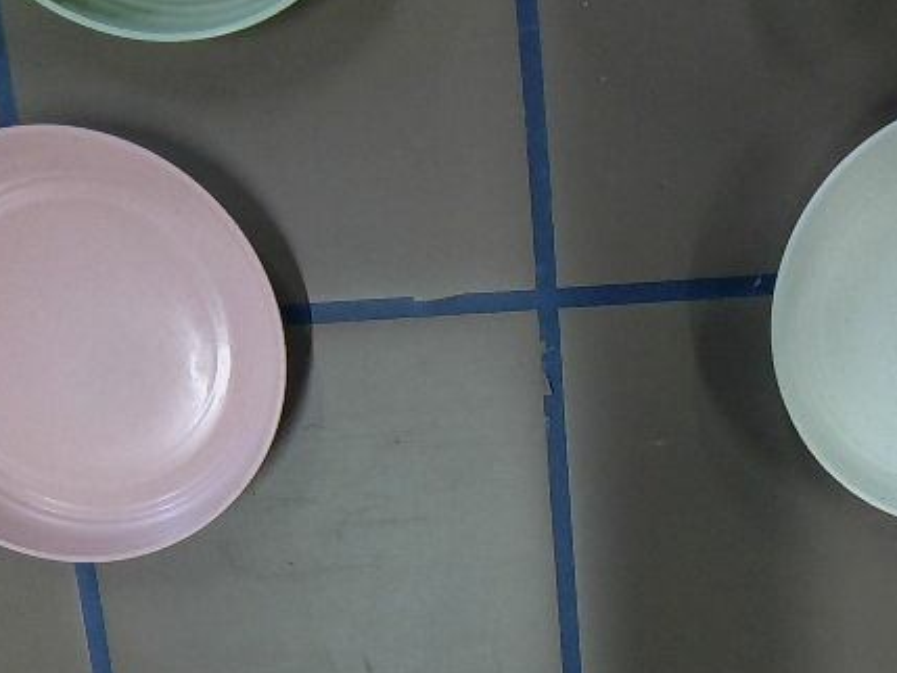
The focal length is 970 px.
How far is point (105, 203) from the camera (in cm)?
44.8
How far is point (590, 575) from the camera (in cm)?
49.7
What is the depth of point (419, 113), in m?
0.450
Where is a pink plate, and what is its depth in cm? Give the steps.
Pixel: (97, 337)
Endpoints: (96, 132), (96, 559)
Span in pixels = 559 - 132 = 427 px
Physical span: about 19.7 cm
Depth = focal length * physical span / span in pixels = 970 * 19.7 / 427 = 44.8 cm
